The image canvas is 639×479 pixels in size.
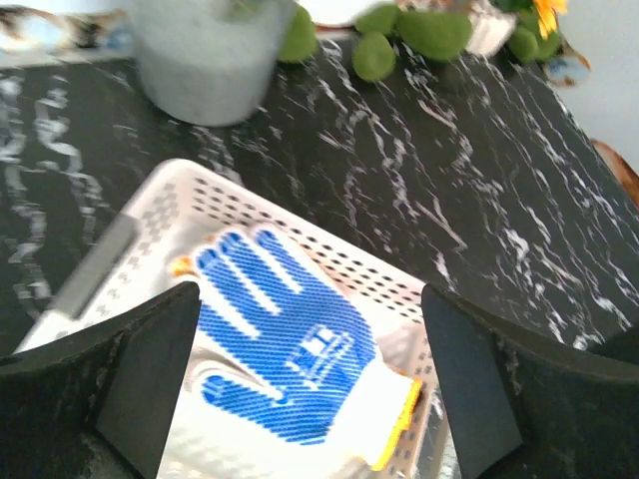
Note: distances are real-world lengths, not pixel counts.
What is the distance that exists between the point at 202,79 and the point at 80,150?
0.454 feet

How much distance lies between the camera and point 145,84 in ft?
1.335

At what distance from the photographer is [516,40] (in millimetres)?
635

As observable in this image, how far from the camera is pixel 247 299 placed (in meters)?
0.327

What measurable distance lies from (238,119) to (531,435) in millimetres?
421

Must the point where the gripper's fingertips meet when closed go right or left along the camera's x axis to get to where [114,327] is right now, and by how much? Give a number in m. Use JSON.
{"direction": "left", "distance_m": 0.048}

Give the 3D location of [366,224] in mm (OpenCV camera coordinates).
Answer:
(62, -21, 441)

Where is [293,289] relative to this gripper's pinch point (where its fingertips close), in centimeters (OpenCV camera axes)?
(-1.5, 2.1, 18.3)

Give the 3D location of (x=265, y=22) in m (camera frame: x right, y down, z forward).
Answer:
(-0.042, -0.199, 0.349)

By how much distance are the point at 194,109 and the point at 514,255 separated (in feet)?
1.359

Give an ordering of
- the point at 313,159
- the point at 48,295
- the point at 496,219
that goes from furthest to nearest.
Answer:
the point at 496,219, the point at 313,159, the point at 48,295

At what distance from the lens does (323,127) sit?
476 millimetres

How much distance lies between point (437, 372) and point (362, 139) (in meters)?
0.396

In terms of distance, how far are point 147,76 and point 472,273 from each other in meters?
0.412

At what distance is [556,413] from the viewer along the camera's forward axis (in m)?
0.067

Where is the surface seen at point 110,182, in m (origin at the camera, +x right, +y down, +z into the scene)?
(-0.195, -0.059, 0.375)

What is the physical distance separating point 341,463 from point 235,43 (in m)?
0.378

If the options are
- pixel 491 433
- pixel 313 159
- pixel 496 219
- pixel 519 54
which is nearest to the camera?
pixel 491 433

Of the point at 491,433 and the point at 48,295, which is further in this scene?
the point at 48,295

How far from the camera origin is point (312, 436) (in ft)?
0.967

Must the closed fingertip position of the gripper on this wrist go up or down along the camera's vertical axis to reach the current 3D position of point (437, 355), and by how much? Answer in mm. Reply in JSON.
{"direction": "down", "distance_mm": 19}

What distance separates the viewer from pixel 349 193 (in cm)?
45.0

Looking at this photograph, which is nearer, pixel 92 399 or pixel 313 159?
pixel 92 399

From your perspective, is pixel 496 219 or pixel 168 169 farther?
pixel 496 219

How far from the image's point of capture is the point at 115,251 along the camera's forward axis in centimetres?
28.1

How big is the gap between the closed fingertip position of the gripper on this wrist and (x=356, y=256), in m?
0.186

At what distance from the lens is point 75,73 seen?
0.408 m
